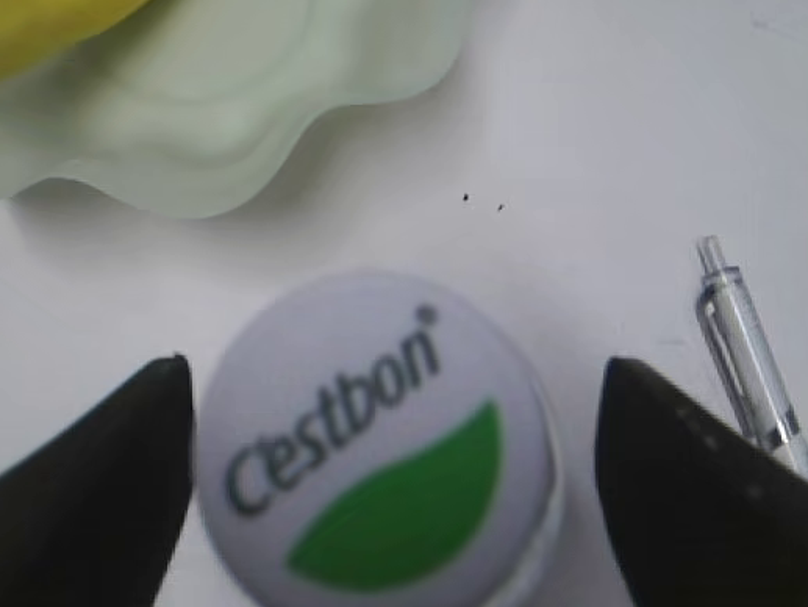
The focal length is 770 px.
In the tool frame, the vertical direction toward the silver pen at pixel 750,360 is down.
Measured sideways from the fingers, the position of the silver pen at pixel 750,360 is 0.111 metres to the right.
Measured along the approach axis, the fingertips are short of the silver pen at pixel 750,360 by 0.105 metres.
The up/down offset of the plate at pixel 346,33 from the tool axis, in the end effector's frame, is 0.034 metres up.
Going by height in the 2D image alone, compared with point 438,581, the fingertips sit higher.
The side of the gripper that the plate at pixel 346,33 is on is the left.
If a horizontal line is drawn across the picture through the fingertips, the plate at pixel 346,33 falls above it.
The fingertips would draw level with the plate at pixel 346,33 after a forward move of 0.180 metres.
